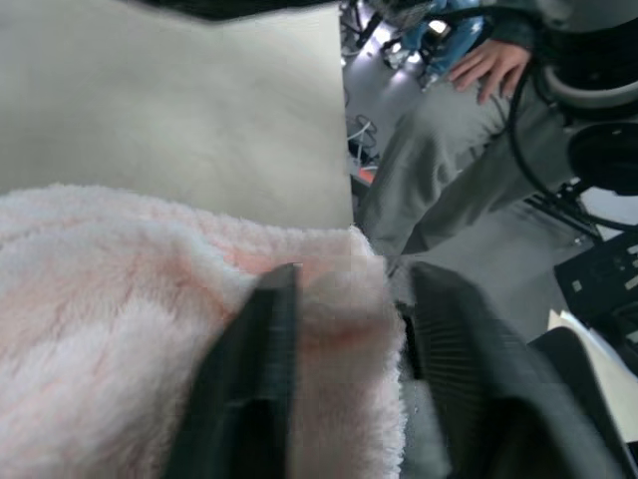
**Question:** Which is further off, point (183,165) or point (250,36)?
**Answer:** Point (250,36) is further.

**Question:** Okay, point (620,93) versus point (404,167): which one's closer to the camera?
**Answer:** Point (620,93) is closest.

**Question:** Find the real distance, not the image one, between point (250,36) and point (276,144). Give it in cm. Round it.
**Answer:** My estimate is 10 cm.

